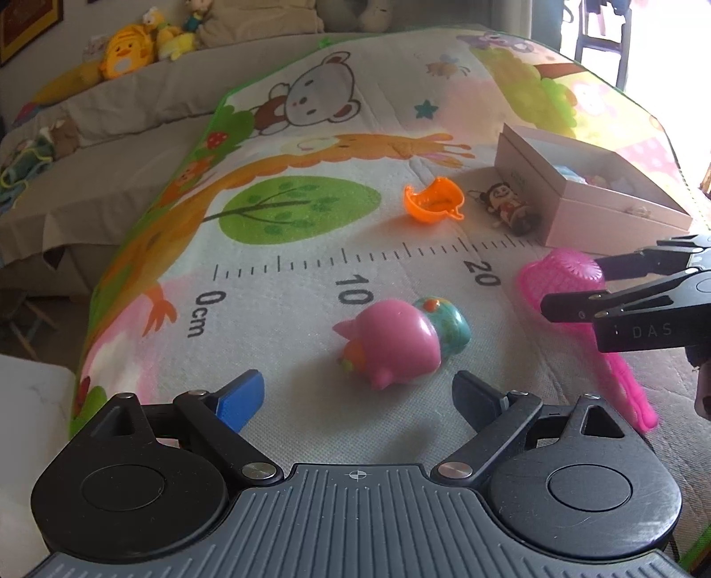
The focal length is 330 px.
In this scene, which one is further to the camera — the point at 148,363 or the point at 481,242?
the point at 481,242

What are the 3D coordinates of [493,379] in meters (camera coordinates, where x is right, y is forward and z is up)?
(0.078, 0.172, -0.049)

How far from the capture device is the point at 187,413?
3.19 inches

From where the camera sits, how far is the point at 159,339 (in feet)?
0.631

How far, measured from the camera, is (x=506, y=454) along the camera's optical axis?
0.068 m

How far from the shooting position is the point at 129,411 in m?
0.075

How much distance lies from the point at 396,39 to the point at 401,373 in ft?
2.508

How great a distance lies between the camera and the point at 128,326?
213 mm

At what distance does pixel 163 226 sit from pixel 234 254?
0.596ft

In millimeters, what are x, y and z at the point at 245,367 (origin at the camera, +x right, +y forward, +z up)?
(-62, 177, -42)

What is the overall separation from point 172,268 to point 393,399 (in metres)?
0.212

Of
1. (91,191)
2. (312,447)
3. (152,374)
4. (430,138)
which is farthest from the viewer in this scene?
(91,191)

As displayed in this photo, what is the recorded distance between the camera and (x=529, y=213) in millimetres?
272

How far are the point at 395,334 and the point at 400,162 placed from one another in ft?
1.013

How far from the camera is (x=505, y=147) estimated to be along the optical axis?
35.9 cm

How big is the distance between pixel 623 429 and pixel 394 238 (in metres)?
0.230

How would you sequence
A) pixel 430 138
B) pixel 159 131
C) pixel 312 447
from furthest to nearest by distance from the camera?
pixel 159 131
pixel 430 138
pixel 312 447

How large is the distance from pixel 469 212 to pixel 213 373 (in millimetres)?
268

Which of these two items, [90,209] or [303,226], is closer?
[303,226]

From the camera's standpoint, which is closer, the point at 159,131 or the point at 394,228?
the point at 394,228

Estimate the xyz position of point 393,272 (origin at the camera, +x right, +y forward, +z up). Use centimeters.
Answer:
(2.6, 24.1, 1.5)

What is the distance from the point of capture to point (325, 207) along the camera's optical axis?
314 millimetres

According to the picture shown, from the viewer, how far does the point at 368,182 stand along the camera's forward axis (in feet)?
1.174
